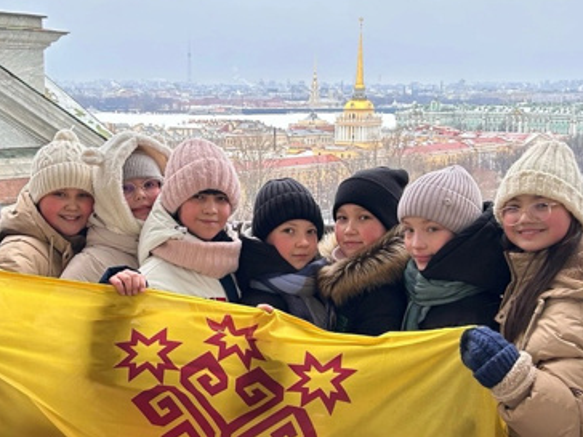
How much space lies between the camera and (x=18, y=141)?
499 inches

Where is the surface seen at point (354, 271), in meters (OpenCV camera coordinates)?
(0.23, 0.20, 3.16)

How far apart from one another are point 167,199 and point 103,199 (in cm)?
30

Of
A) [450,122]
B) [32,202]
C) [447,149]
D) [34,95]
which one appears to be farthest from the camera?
[450,122]

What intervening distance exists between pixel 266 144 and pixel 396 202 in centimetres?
2362

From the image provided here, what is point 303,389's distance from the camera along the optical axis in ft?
9.71

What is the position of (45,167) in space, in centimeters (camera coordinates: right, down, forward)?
(-99, -21, 335)

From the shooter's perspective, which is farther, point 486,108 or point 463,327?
point 486,108

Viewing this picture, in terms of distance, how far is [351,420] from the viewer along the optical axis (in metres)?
2.91

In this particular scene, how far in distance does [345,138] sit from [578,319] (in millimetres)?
31435

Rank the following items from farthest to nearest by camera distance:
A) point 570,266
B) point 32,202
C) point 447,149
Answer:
point 447,149, point 32,202, point 570,266

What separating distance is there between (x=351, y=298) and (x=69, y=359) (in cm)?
107

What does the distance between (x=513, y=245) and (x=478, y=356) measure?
0.55m

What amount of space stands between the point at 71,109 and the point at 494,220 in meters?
11.4

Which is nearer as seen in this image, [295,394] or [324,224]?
[295,394]

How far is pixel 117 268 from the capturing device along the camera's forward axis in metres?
3.19

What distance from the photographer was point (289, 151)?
85.1ft

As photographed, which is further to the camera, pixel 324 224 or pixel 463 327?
pixel 324 224

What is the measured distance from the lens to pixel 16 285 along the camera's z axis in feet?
10.1

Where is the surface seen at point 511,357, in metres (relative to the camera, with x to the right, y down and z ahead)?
(0.62, 0.40, 2.46)

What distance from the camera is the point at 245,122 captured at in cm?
3627

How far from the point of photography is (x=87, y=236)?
3.48m

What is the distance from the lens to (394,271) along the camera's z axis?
3.11 m
